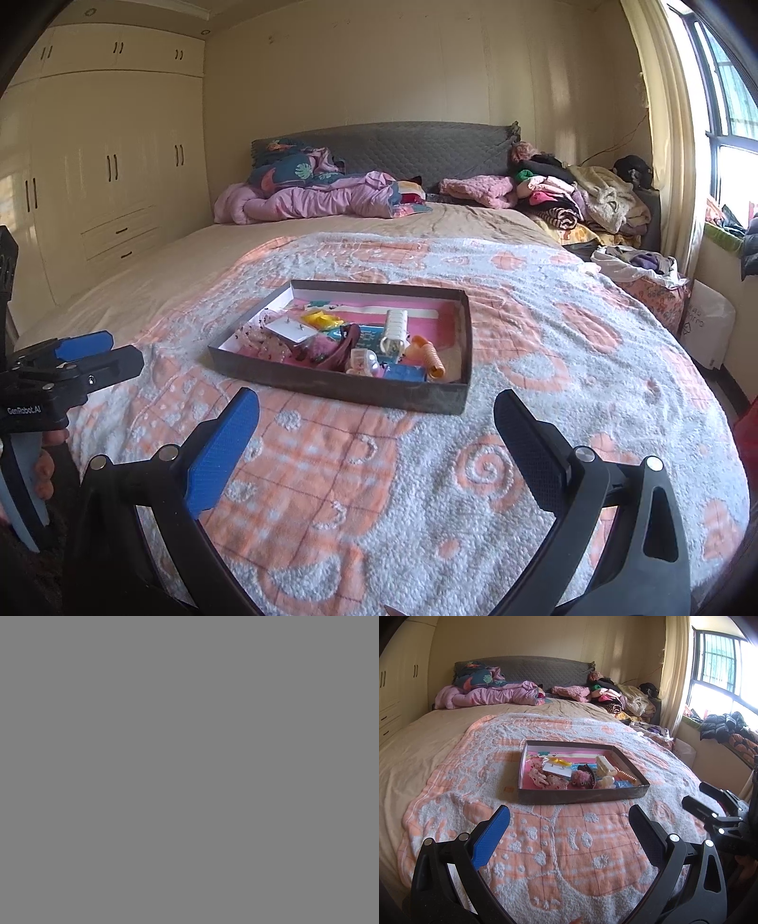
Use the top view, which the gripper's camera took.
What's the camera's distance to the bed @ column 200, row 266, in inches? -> Roughly 31.6 in.
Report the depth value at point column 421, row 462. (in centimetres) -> Approximately 22.2 cm.
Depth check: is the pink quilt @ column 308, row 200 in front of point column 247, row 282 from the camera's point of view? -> nope
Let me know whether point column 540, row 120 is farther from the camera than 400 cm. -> nope
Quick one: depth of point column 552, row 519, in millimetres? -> I'd say 146 mm.
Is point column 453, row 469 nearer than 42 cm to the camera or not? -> yep
